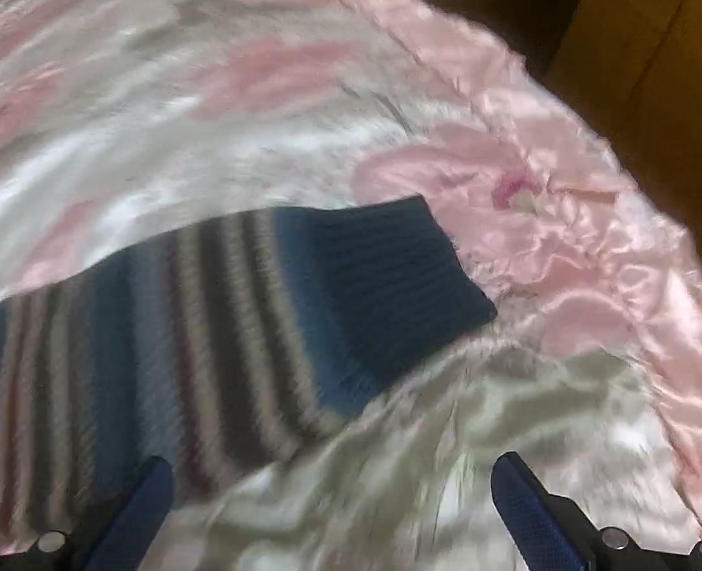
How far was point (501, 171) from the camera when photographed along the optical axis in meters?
0.252

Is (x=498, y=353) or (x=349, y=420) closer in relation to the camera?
(x=349, y=420)

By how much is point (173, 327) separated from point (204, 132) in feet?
0.518

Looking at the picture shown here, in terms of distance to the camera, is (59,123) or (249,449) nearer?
(249,449)

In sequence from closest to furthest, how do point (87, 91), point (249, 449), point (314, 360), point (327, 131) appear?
1. point (249, 449)
2. point (314, 360)
3. point (327, 131)
4. point (87, 91)

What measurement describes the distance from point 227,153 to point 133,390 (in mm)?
163

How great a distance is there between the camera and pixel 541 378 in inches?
7.12

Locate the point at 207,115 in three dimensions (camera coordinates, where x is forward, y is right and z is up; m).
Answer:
(0.275, -0.108, 0.136)

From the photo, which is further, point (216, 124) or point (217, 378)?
point (216, 124)

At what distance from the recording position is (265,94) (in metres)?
0.291

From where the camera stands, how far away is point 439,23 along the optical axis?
41.9 centimetres

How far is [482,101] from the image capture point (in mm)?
303

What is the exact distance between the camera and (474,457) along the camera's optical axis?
0.523ft

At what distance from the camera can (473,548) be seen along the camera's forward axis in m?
0.137

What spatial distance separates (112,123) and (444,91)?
11.13 inches

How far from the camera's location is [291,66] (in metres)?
0.322

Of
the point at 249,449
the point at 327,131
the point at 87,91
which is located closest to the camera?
the point at 249,449

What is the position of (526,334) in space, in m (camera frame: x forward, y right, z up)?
(0.193, 0.092, -0.023)

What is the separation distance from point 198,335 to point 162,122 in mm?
197

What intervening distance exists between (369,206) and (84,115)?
0.952 ft

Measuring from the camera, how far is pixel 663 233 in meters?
0.263

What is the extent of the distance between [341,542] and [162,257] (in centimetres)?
17.1

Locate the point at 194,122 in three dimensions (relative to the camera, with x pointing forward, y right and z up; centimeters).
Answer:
(27.0, -11.6, 12.8)
